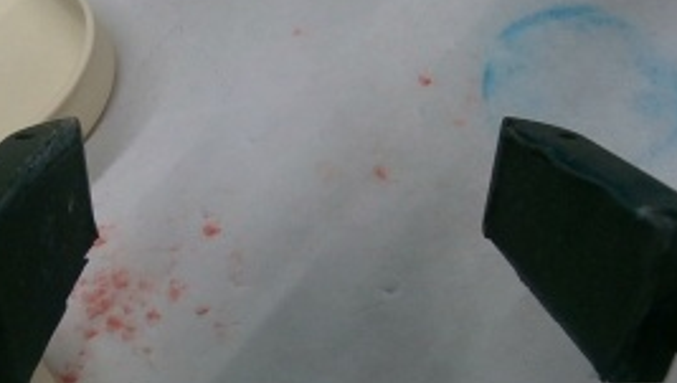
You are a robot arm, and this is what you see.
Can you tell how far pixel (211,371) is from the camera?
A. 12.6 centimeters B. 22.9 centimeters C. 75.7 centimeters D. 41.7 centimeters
A.
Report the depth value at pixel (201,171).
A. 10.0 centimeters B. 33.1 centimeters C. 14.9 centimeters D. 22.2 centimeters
C.
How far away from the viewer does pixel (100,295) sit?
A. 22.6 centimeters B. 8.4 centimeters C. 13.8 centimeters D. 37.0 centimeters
C.
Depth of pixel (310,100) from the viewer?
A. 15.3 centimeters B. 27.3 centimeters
A.
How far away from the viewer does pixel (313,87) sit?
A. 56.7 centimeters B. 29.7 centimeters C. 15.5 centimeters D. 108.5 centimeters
C.
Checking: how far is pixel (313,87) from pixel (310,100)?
0.4 centimeters
